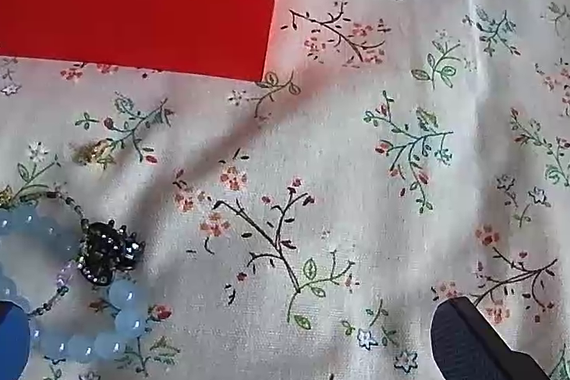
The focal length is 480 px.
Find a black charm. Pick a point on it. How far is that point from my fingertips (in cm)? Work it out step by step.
Where the fingertips would meet: at (236, 298), depth ≈ 12.9 cm
Black charm: at (107, 249), depth ≈ 18.0 cm
Ahead = object depth - fingertip depth = 18.0 - 12.9 = 5.1 cm
Right of the fingertips ≈ -5.0 cm
Down from the fingertips ≈ -0.4 cm
Distance = √(ahead² + right² + down²) = √(5.1² + (-5.0)² + (-0.4)²) = 7.2 cm
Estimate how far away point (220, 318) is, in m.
0.175
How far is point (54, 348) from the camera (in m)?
0.170
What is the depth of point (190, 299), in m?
0.179
